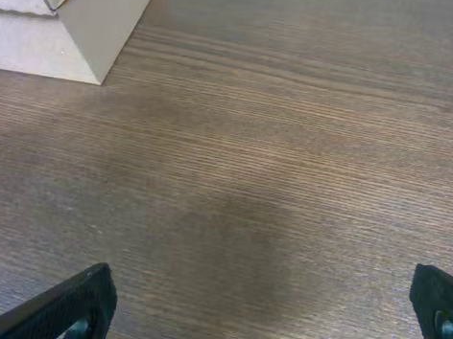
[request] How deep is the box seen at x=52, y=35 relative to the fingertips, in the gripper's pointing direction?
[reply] about 0.146 meters
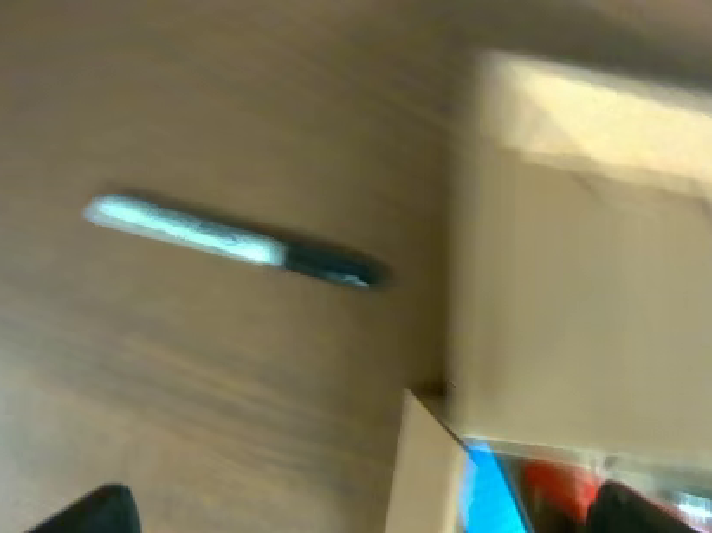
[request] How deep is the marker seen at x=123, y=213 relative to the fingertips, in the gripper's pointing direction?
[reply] about 0.186 meters
